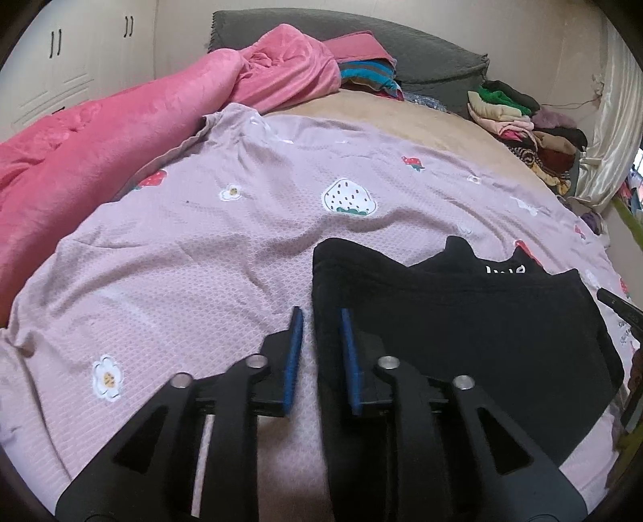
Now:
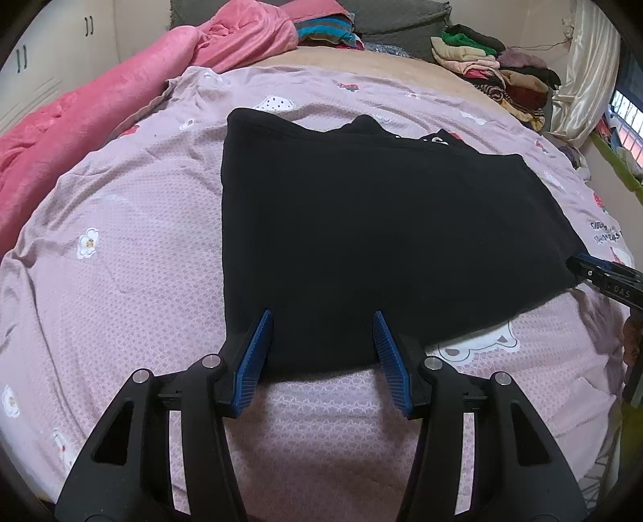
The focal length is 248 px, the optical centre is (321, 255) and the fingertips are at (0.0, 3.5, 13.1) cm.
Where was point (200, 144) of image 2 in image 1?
[263, 263]
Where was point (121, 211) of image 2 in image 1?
[151, 344]
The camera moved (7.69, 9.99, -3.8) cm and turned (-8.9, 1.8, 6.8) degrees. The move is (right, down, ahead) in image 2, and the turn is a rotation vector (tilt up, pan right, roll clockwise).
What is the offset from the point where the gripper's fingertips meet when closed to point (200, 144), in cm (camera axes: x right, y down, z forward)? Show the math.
Same point in image 1: (263, 263)
Lens distortion: too large to triangulate
Depth by eye ≈ 22.1 cm
Right of the camera ≈ -12.7 cm
Down from the camera ≈ -11.7 cm
From the fingertips = (right, down, depth) - fingertips = (-12.7, -11.7, 22.1) - (0.0, 3.5, 13.1) = (-12.7, -15.2, 9.0) cm
Between the fingers? no
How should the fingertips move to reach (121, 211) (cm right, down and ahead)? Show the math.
Same point in image 1: (151, 344)
Lens distortion: too large to triangulate
Depth by eye ≈ 18.0 cm
Right of the camera ≈ -19.4 cm
Down from the camera ≈ -4.3 cm
From the fingertips = (right, down, depth) - fingertips = (-19.4, -4.3, 18.0) - (0.0, 3.5, 13.1) = (-19.4, -7.8, 4.9) cm
Between the fingers? no
